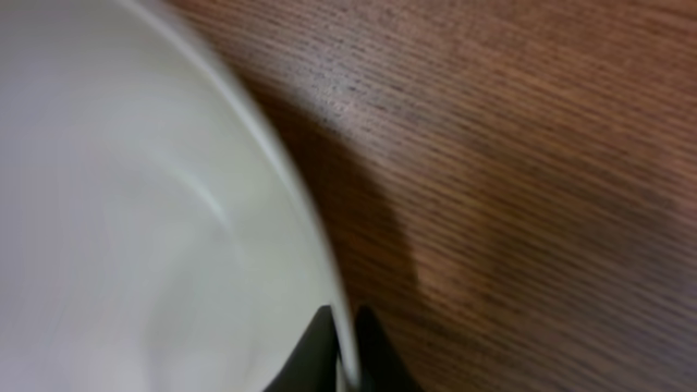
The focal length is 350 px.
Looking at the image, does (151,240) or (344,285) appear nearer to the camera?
(344,285)

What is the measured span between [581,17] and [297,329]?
0.126 m

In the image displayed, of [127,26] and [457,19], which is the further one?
[127,26]

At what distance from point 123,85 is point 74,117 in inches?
1.02

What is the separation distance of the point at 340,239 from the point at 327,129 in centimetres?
3.5

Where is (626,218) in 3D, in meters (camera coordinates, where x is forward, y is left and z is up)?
(0.097, -0.077, -0.006)

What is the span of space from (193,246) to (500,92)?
0.118 meters

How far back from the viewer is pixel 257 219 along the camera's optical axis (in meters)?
0.123

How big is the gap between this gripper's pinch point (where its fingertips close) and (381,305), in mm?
21

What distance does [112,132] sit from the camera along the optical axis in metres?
0.133

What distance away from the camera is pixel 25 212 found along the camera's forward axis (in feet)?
0.471

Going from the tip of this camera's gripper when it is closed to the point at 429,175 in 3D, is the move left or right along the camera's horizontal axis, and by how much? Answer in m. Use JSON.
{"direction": "right", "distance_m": 0.025}

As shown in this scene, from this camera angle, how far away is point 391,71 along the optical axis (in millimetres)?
106

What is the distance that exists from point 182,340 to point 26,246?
0.078 m

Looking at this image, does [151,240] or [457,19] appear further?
[151,240]

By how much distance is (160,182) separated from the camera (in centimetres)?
13.2

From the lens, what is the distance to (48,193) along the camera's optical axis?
0.464 ft

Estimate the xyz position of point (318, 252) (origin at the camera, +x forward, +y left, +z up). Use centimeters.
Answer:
(11.7, 1.0, -1.8)

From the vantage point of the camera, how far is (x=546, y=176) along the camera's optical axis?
0.329 ft

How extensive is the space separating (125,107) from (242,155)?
50 mm

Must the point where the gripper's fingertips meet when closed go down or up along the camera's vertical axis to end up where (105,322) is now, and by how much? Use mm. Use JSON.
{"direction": "down", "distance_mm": 18}

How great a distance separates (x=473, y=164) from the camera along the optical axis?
10.4 centimetres

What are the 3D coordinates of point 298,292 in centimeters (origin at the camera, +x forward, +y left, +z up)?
(12.0, 1.7, -3.2)

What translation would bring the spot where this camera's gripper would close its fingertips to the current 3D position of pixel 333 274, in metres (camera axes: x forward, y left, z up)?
(0.021, 0.004, 0.008)

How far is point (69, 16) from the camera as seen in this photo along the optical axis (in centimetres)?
12.3
